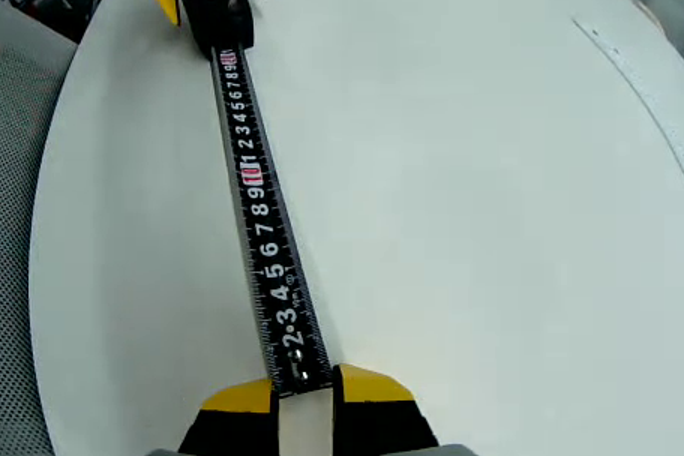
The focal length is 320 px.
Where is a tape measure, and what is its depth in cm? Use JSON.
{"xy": [293, 345], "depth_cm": 11.6}
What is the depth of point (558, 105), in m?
0.17
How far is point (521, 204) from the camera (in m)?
0.15
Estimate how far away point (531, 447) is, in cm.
10.1
